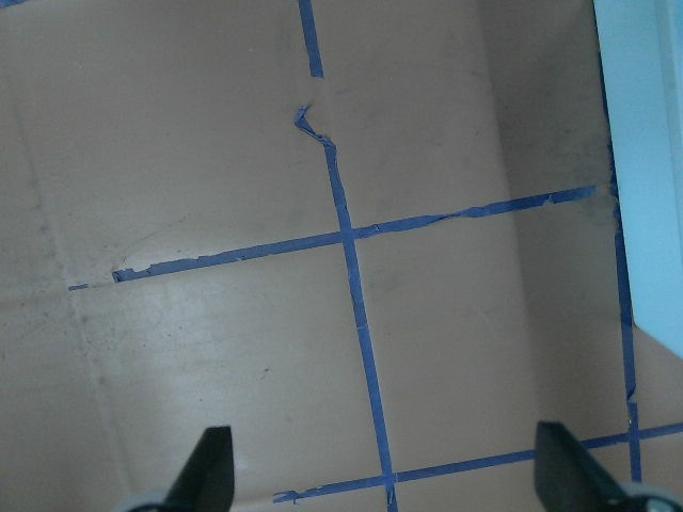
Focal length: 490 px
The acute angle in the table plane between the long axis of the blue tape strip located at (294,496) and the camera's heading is 81°.
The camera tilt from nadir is 10°.
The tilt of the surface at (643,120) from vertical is 5°.
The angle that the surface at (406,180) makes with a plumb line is 90°.
